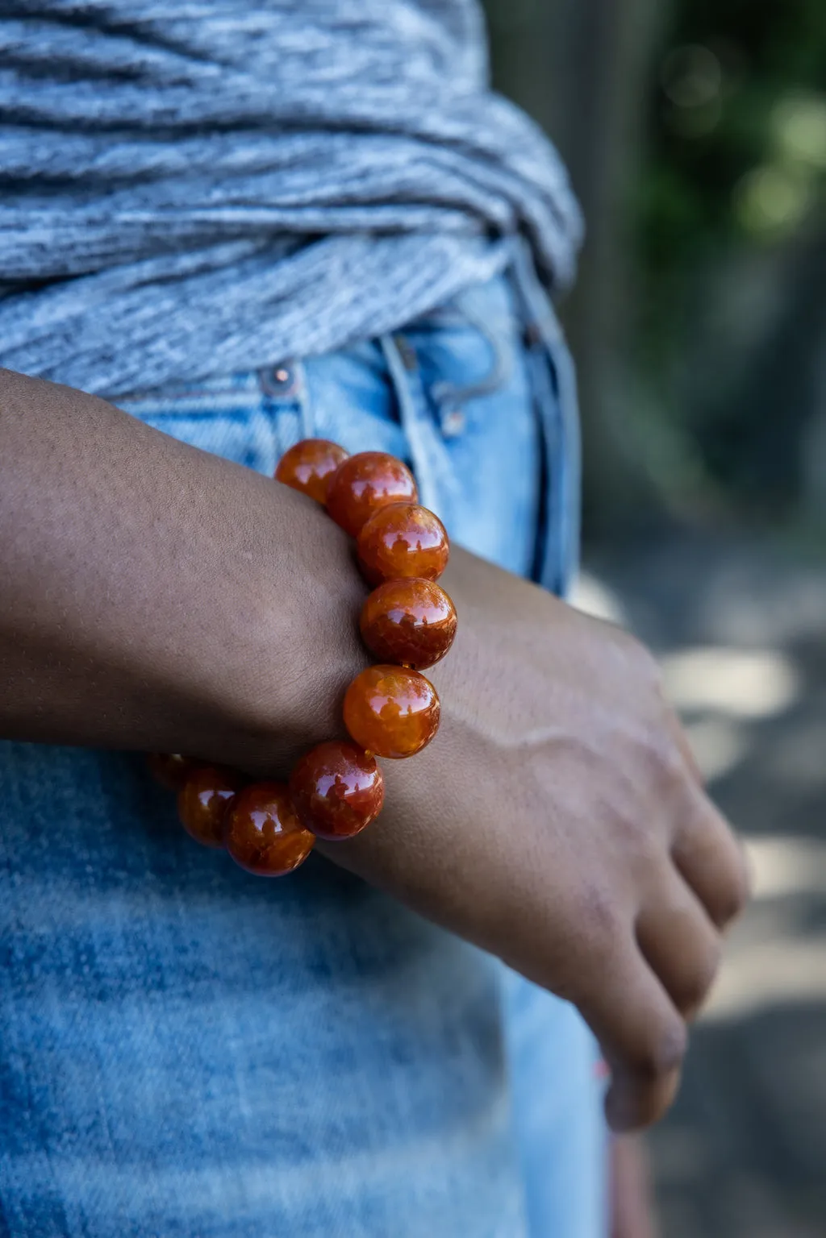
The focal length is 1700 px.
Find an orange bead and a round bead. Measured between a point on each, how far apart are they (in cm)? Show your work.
Orange bead: pixel (265, 831), depth ≈ 34.6 cm
Round bead: pixel (337, 790), depth ≈ 33.4 cm
Offset across the image ≈ 1.8 cm
Depth offset = 34.6 - 33.4 = 1.2 cm
Distance = √(offset across the image² + depth offset²) = √(1.8² + 1.2²) = 2.2 cm
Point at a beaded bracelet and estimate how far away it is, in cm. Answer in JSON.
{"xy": [368, 699], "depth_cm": 33.7}
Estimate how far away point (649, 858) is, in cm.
39.0
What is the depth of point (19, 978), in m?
0.360
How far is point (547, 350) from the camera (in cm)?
48.2
